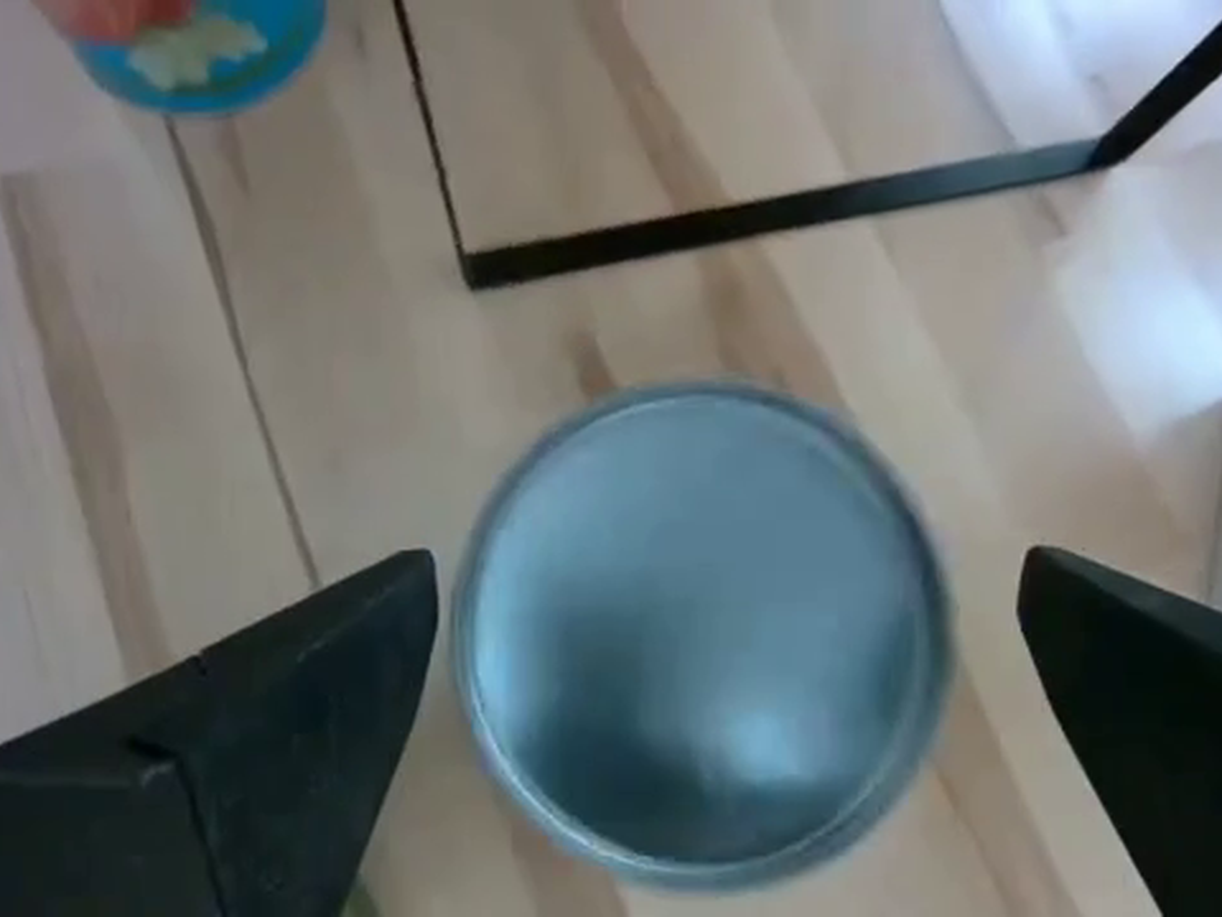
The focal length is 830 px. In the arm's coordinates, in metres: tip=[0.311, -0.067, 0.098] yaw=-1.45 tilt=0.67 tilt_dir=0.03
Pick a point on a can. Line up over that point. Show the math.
Can: at (184, 54)
Where the gripper would land: (683, 655)
Gap right in the image ≈ -0.127 m
Gap up in the image ≈ 0.139 m
Image right, in the arm's axes = (cos(yaw), sin(yaw)) = (cos(-1.45), sin(-1.45)) = (0.121, -0.993)
Image up, in the arm's axes = (-sin(yaw), cos(yaw)) = (0.993, 0.121)
Move = gap right × image right + gap up × image up = -0.127 × (0.121, -0.993) + 0.139 × (0.993, 0.121) = (0.123, 0.143) m
New position = tip + move = (0.311, -0.067) + (0.123, 0.143) = (0.434, 0.076) m
Distance to move = √(0.123² + 0.143²) = 0.189 m
Lined up already (within 0.02 m)? 0.189 ≥ 0.02, so no
